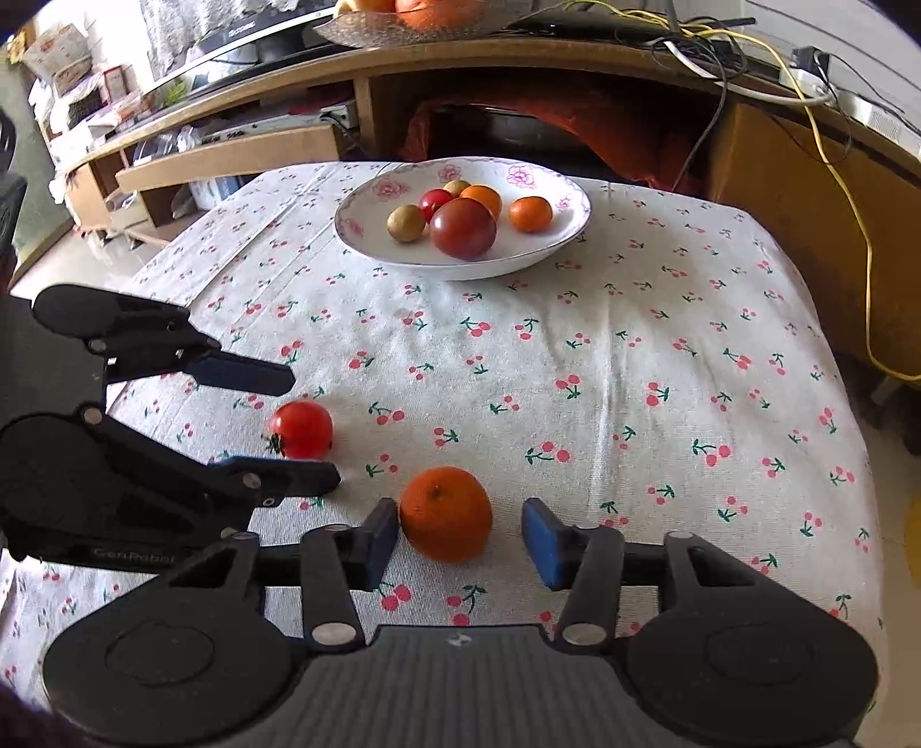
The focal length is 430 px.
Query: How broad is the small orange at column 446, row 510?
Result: 3 centimetres.
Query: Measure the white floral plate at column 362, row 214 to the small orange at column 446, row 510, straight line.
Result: 25 centimetres.
